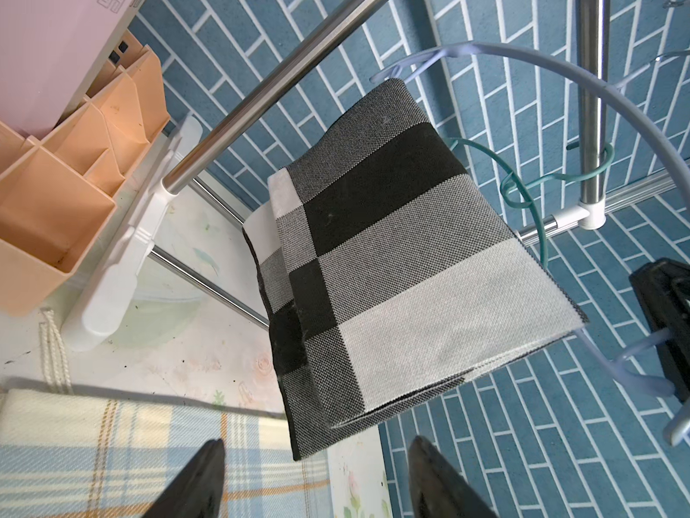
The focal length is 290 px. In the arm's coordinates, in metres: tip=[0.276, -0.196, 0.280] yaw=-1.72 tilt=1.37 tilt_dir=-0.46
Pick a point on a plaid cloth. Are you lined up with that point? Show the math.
Plaid cloth: at (409, 295)
Spot straight below the gripper: (13, 501)
Error right in the image ≈ 0.120 m
Error up in the image ≈ 0.129 m
Image right, in the arm's axes = (cos(yaw), sin(yaw)) = (cos(-1.72), sin(-1.72)) = (-0.149, -0.989)
Image up, in the arm's axes = (-sin(yaw), cos(yaw)) = (0.989, -0.149)
Move = error right · image right + error up · image up = 0.120 · (-0.149, -0.989) + 0.129 · (0.989, -0.149) = (0.110, -0.138) m
Target = tip + move = (0.276, -0.196) + (0.110, -0.138) = (0.386, -0.334) m
Length of the move = √(0.110² + (-0.138)²) = 0.176 m
Lined up (within 0.02 m)? 0.176 ≥ 0.02, so no
